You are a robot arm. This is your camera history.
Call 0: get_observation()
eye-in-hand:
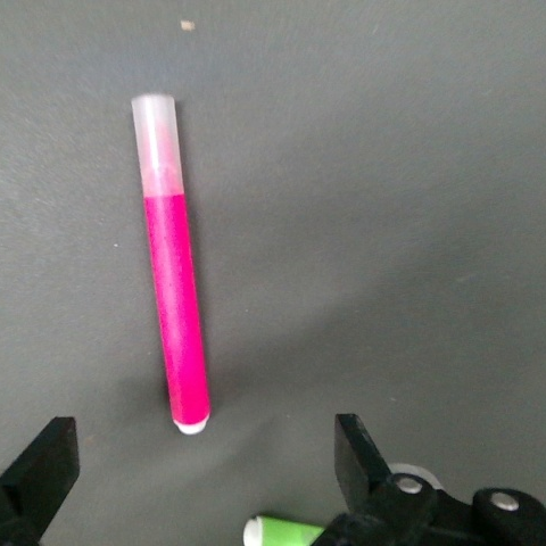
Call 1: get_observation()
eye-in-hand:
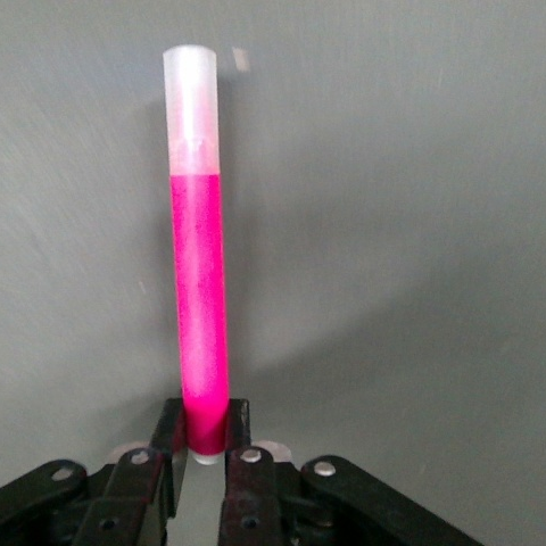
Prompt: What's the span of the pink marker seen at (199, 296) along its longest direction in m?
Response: approximately 0.130 m

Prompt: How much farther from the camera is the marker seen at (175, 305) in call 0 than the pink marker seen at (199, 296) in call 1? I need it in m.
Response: 0.033 m

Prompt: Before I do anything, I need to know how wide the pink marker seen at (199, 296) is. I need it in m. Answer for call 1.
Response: approximately 0.015 m

